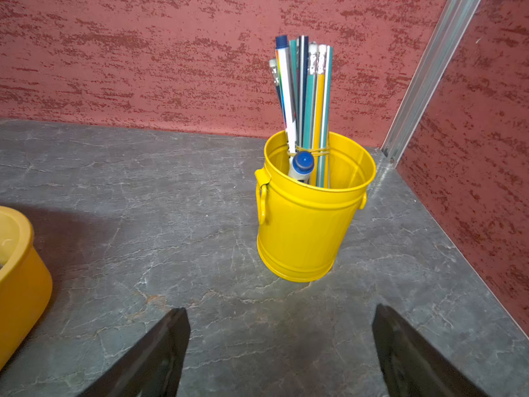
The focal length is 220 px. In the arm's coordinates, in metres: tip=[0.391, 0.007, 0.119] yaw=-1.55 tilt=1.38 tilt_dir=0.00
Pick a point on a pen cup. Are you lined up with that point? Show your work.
Pen cup: pixel (309, 227)
Where the gripper would land if lowered straight down: (265, 395)
Error right in the image: about 0.027 m
Error up in the image: about 0.081 m
Image right, in the arm's axes = (cos(yaw), sin(yaw)) = (cos(-1.55), sin(-1.55)) = (0.021, -1.000)
Image up, in the arm's axes = (-sin(yaw), cos(yaw)) = (1.000, 0.021)
Move = error right * image right + error up * image up = 0.027 * (0.021, -1.000) + 0.081 * (1.000, 0.021) = (0.082, -0.025) m
New position = tip + move = (0.391, 0.007) + (0.082, -0.025) = (0.473, -0.018) m
Distance to move = sqrt(0.082^2 + (-0.025)^2) = 0.086 m
Lined up (within 0.02 m)? 0.086 >= 0.02, so no
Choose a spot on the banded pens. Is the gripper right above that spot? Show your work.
Banded pens: pixel (304, 86)
Where the gripper would land if lowered straight down: (265, 395)
Error right in the image: about 0.015 m
Error up in the image: about 0.144 m
Image right, in the arm's axes = (cos(yaw), sin(yaw)) = (cos(-1.55), sin(-1.55)) = (0.021, -1.000)
Image up, in the arm's axes = (-sin(yaw), cos(yaw)) = (1.000, 0.021)
Move = error right * image right + error up * image up = 0.015 * (0.021, -1.000) + 0.144 * (1.000, 0.021) = (0.144, -0.012) m
New position = tip + move = (0.391, 0.007) + (0.144, -0.012) = (0.535, -0.005) m
Distance to move = sqrt(0.144^2 + (-0.012)^2) = 0.144 m
Lined up (within 0.02 m)? 0.144 >= 0.02, so no
